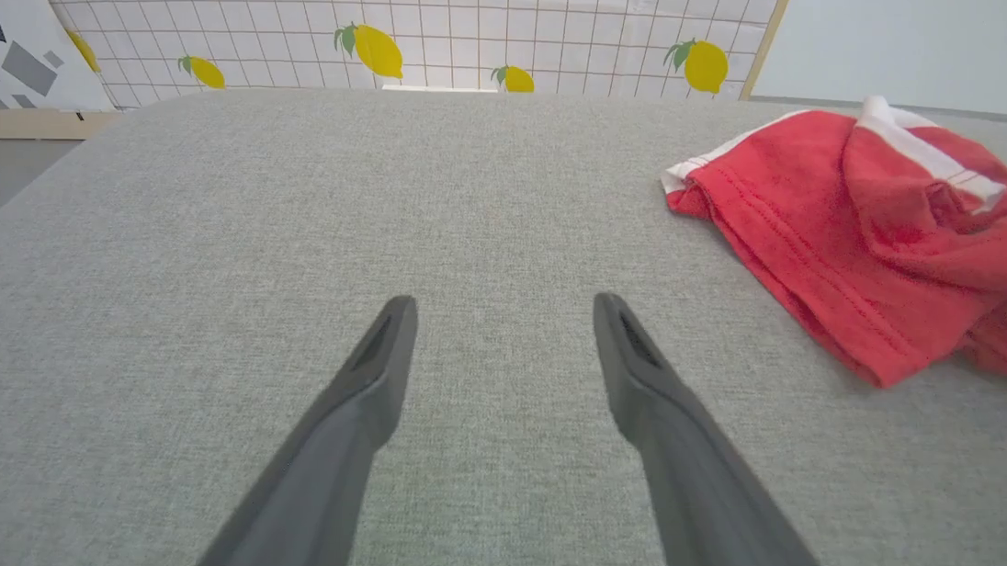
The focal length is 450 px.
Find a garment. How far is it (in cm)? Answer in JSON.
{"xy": [820, 229], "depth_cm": 18.3}
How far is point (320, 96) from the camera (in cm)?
35.2
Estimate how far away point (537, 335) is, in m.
0.18
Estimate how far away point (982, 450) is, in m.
0.15
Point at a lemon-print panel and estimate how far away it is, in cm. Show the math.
Location: (453, 18)
Endpoints: (77, 34), (772, 34)
Size in pixels = 772 − 77 = 695 px
Actual size ≈ 126.8 cm
Distance = focal length × actual size ÷ size in pixels = 450 × 126.8 ÷ 695 = 82.1 cm
